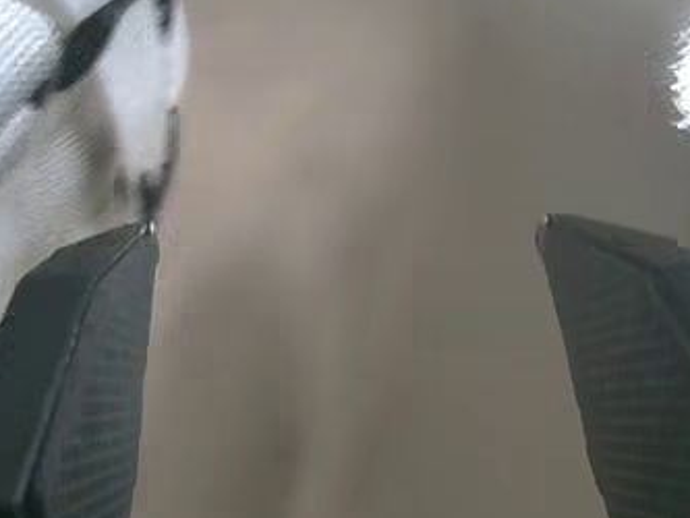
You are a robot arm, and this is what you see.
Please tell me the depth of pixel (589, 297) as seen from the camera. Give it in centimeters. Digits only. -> 9
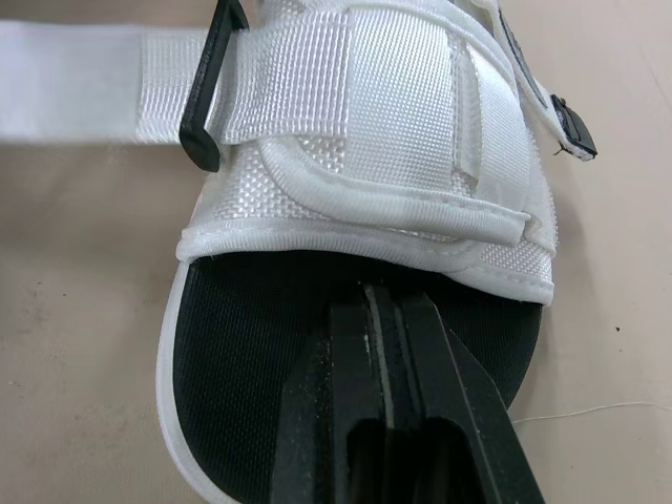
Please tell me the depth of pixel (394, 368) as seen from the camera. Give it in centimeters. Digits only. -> 6
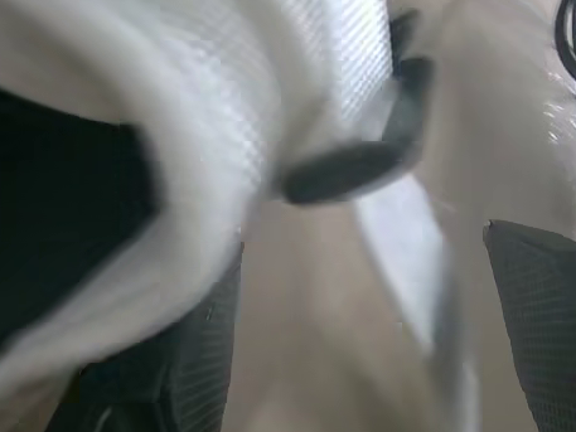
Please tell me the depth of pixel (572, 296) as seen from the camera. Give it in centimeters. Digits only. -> 6
